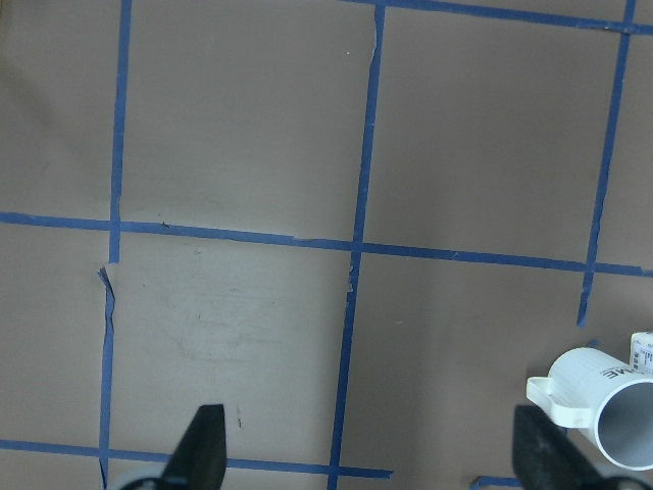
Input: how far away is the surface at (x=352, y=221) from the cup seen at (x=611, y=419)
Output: ~0.323 m.
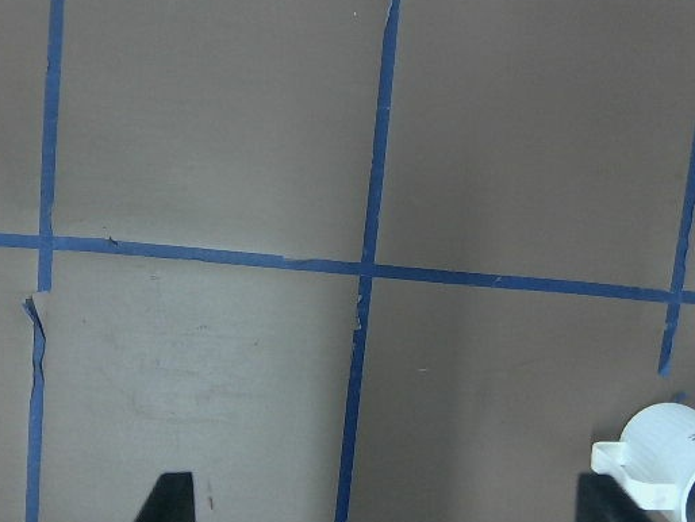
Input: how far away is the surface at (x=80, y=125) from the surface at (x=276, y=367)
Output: ~0.230 m.
